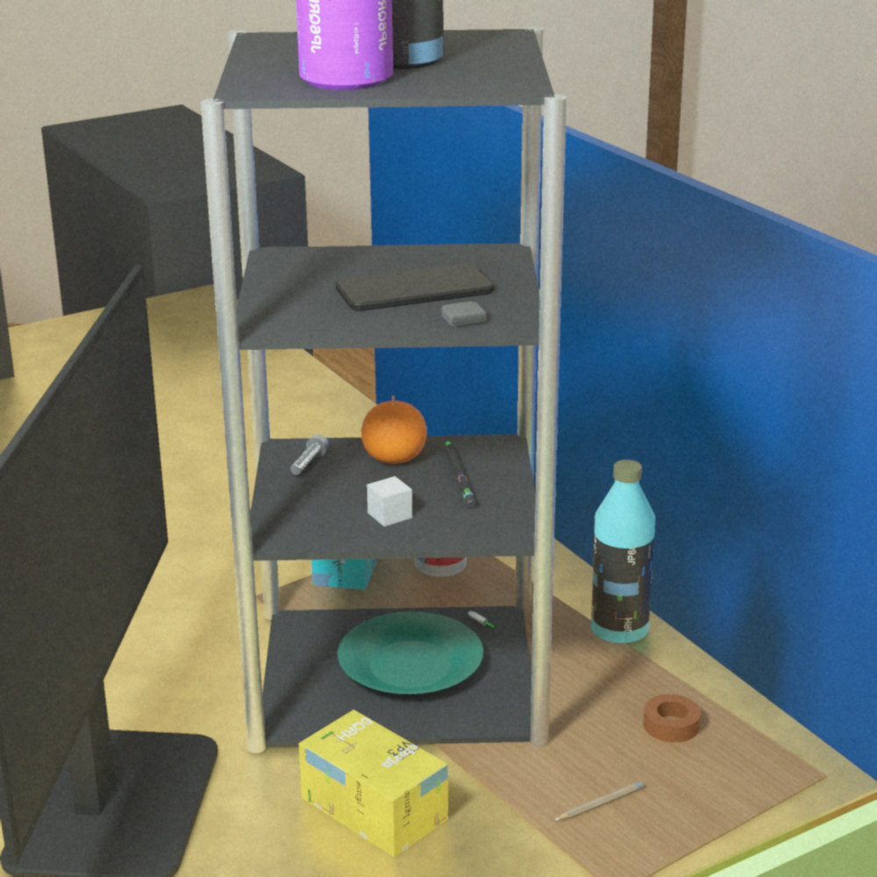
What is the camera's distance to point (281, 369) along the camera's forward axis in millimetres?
2565

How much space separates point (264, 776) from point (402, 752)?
16.4 centimetres

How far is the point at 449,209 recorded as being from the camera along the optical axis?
9.061 feet

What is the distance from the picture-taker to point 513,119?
2530mm

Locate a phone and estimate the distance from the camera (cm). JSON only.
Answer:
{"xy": [413, 287], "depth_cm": 161.6}

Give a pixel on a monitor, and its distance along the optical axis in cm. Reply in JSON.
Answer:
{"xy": [80, 617], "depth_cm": 149.4}

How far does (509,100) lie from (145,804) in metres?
0.76

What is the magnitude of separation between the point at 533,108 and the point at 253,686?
2.103 feet

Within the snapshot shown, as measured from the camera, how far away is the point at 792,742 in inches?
68.01

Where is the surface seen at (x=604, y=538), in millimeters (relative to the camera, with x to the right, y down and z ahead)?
(182, 110, 1839)

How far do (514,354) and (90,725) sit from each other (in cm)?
127.3

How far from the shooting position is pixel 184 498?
2202 millimetres

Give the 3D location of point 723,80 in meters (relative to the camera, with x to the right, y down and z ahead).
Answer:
(0.698, -0.876, 4.101)

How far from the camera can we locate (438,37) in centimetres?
150.9

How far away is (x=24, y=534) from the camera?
4.388ft

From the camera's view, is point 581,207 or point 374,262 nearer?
point 374,262

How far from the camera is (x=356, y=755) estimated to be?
1603mm

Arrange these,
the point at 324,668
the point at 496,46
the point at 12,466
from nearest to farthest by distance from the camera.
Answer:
the point at 12,466
the point at 496,46
the point at 324,668
